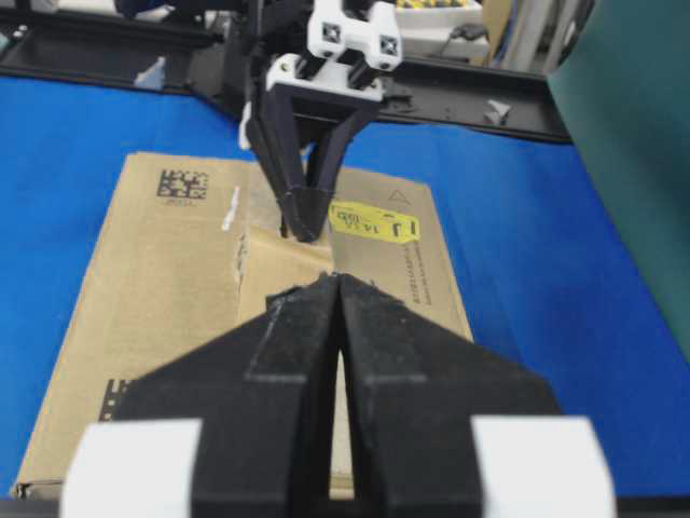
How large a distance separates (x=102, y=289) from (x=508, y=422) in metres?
0.32

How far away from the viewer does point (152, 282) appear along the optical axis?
1.242 ft

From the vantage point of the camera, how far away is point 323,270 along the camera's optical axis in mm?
401

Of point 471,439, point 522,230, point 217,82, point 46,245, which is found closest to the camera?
point 471,439

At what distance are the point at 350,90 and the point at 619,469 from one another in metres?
0.30

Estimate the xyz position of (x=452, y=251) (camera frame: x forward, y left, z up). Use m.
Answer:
(0.624, -0.099, 0.014)

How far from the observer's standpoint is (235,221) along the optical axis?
0.43 m

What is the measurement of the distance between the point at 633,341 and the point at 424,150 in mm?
310

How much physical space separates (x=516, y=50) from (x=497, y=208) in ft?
6.57

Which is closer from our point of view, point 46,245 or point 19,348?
point 19,348

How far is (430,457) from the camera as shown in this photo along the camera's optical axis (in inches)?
3.19

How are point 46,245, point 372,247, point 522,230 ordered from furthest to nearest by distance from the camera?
1. point 522,230
2. point 46,245
3. point 372,247

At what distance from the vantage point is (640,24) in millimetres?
699

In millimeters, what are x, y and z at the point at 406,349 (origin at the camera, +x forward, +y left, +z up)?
(107, -10, -12)

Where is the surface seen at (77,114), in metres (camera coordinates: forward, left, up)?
(0.704, 0.266, 0.154)

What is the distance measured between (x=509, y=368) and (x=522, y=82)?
35.29 inches

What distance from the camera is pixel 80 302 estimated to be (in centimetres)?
35.7

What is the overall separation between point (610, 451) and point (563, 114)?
1.641ft

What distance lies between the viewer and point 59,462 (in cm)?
27.9

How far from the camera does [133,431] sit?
0.08m

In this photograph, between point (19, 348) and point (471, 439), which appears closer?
point (471, 439)

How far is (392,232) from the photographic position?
0.45m
